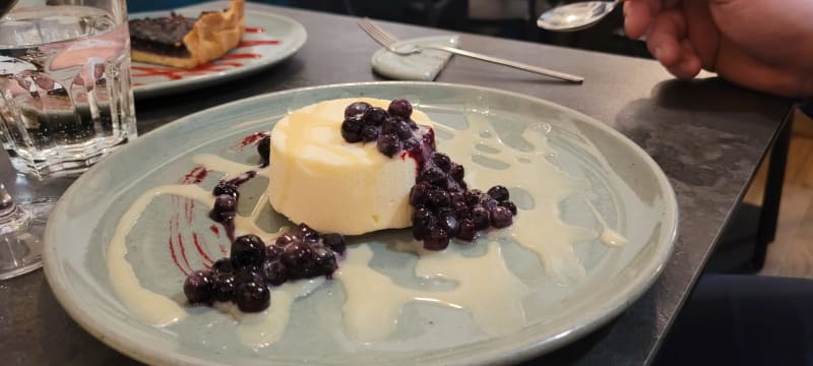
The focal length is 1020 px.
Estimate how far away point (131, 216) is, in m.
0.485
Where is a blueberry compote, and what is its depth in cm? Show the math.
Pixel: (258, 255)
Endpoints: (183, 286), (339, 235)
Size in pixels = √((339 − 183)² + (286 − 235)²) = 164 px
True size ≈ 7.1 cm
Depth = focal length × true size ÷ size in pixels = 1020 × 7.1 ÷ 164 = 44.2 cm
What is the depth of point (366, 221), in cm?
48.4
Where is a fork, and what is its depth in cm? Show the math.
Pixel: (416, 48)
Endpoints: (359, 25), (582, 80)
Size in pixels = √((582 − 359)² + (80 − 25)²) = 230 px
True size ≈ 16.5 cm
Depth = focal length × true size ÷ size in pixels = 1020 × 16.5 ÷ 230 = 73.2 cm
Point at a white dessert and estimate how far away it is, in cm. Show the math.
Pixel: (337, 173)
Endpoints: (272, 140), (411, 209)
Size in pixels = √((411 − 272)² + (209 − 140)²) = 155 px
True size ≈ 7.4 cm
Depth = focal length × true size ÷ size in pixels = 1020 × 7.4 ÷ 155 = 48.7 cm
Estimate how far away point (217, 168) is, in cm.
53.4
